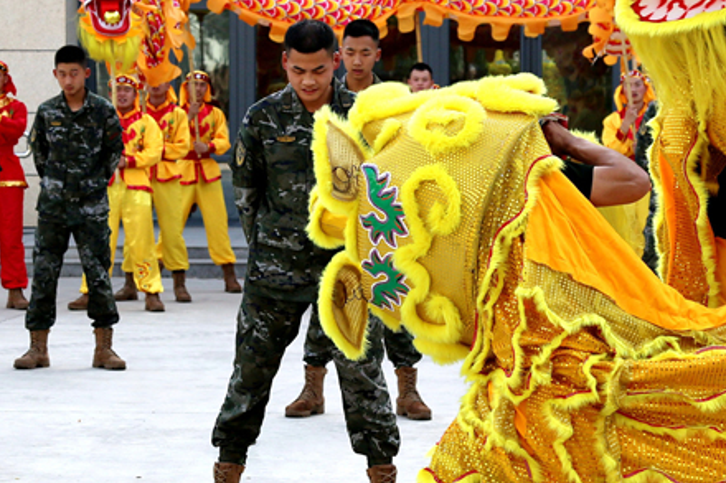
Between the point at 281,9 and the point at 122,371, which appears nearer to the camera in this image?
the point at 122,371

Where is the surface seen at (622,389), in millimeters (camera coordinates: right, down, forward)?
(629, 359, 3483)

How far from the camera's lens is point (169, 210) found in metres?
12.7

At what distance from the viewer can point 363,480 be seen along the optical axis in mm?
6036

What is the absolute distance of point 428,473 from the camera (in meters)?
3.64

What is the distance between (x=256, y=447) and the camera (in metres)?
6.65

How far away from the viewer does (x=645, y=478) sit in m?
3.48

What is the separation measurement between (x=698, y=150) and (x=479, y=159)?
0.77m

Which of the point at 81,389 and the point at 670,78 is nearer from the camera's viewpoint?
the point at 670,78

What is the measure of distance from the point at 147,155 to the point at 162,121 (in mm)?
460

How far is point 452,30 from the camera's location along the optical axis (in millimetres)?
18073

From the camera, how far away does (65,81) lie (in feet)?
31.4

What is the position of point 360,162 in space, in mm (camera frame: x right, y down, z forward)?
(-6, -205, 3724)

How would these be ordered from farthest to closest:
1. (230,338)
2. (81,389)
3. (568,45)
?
(568,45), (230,338), (81,389)

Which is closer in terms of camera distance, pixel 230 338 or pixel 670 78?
pixel 670 78

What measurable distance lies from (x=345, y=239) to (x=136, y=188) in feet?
28.2

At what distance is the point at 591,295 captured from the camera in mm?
3533

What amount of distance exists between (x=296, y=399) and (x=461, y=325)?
409 centimetres

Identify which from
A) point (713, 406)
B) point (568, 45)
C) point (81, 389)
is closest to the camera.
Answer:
point (713, 406)

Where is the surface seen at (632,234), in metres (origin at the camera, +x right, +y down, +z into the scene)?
(0.78, -0.02, 4.17)

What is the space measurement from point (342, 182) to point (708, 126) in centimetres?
103

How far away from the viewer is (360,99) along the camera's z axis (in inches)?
149

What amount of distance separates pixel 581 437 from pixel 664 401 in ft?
0.72
